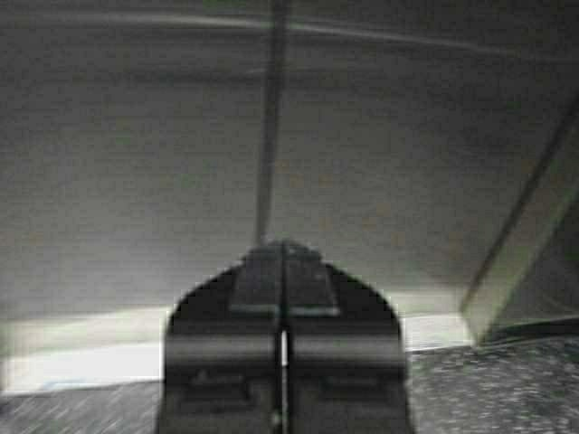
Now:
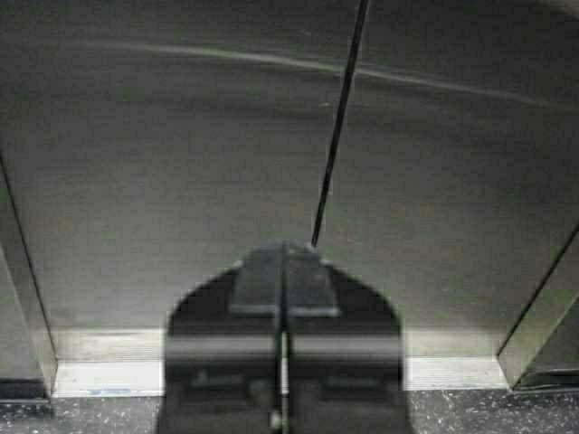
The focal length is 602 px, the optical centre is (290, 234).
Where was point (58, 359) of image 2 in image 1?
[6, 353]
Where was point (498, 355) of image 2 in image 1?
[461, 312]
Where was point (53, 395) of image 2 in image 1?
[2, 392]
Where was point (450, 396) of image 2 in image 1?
[415, 357]
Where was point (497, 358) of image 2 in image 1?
[460, 314]
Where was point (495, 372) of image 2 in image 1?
[459, 328]
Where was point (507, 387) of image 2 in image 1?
[472, 343]
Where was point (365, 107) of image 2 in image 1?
[302, 67]
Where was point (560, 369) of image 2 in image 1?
[524, 321]
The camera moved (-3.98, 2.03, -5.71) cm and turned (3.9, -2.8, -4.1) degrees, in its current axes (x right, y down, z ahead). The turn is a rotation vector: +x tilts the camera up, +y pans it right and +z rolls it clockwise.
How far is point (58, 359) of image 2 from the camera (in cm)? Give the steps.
Match in image 1: (6, 353)
Lens distortion: small
Corrected for the turn = (6, 353) rotated by (-3.9, 2.8, 4.1) degrees = (28, 374)
Parallax in x = 28 - 58 = -30 px
Pixels from centre = 28 - 290 = -262 px
Depth = (focal length × move right - pixels from centre × move ahead) / parallax = (602 × (-3.98) - (-262) × (-5.71)) / (-30) = (-2395.96 - 1496.02) / (-30) = -3891.98 / (-30) = 129.7 cm
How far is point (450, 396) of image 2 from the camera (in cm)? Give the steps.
Match in image 1: (415, 357)
Lens distortion: small
Corrected for the turn = (415, 357) rotated by (-3.9, 2.8, 4.1) degrees = (438, 412)
Parallax in y = 412 - 396 = 16 px
Pixels from centre = 412 - 234 = 178 px
Depth = (focal length × move down - pixels from centre × move ahead) / parallax = (602 × 2.03 - 178 × (-5.71)) / 16 = (1222.06 - (-1016.38)) / 16 = 2238.44 / 16 = 139.9 cm
